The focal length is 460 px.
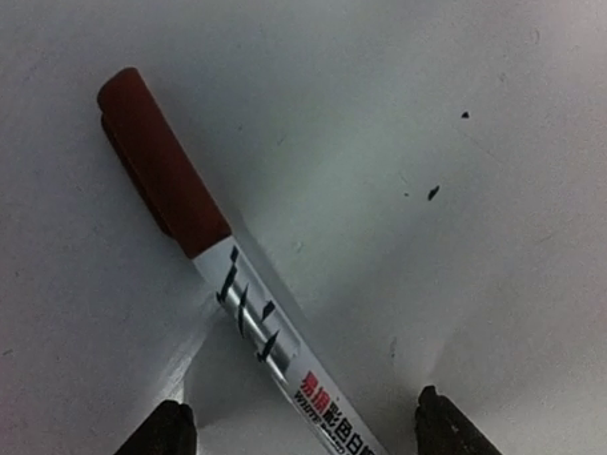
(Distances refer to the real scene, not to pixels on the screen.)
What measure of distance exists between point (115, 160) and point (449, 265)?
80 mm

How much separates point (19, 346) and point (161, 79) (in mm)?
80

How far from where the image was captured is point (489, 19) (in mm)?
94

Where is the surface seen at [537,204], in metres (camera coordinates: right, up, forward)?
(0.054, 0.005, 0.097)

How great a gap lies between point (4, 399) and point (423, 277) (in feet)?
0.39

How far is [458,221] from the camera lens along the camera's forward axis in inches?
3.84

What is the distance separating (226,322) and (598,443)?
0.10 m

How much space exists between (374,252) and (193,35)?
0.211ft

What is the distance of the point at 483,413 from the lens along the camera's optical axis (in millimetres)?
100

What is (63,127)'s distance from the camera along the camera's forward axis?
0.329 ft

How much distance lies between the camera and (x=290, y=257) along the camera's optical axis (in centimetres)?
10.0

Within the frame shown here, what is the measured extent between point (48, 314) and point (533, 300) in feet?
0.39

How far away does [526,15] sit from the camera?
3.70 inches

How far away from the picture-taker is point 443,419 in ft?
0.28

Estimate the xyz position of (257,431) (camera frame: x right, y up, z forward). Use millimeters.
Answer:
(-11, -49, 103)

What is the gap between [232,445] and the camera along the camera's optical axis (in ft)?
0.34

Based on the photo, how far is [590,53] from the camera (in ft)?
0.31

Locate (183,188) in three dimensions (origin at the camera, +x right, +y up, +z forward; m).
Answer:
(-0.025, 0.008, 0.092)
